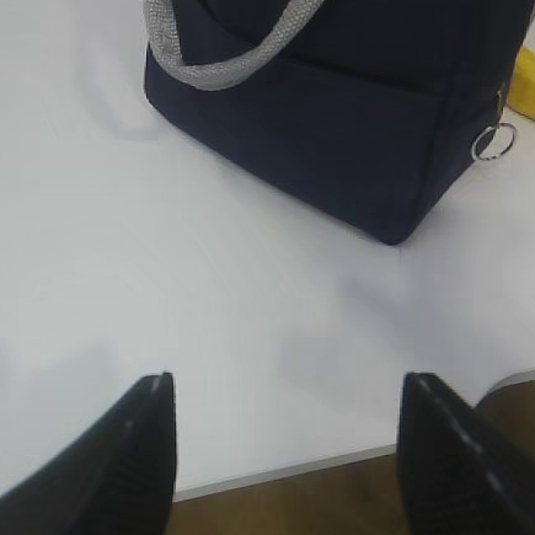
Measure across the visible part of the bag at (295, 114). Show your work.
Physical span: about 21.6 cm
Edges: (159, 114), (501, 114)
Span in pixels = 501 - 159 = 342 px
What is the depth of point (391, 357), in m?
0.314
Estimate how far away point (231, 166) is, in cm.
39.4
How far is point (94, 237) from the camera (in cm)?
34.7
